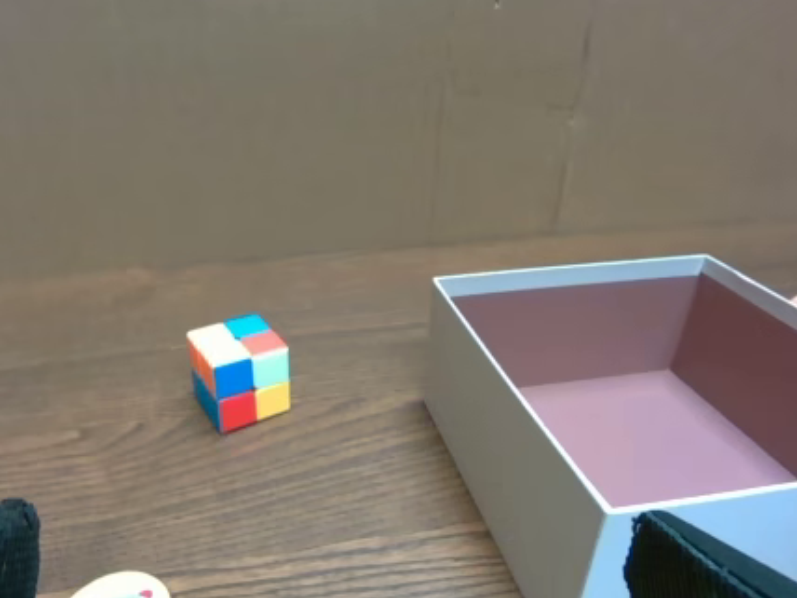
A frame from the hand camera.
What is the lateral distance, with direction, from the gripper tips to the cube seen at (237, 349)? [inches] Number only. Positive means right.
-2.4
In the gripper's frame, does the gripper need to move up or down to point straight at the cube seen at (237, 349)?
down
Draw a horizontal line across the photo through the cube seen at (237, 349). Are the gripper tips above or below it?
Below
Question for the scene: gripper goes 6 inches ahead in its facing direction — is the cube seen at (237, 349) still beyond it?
Yep
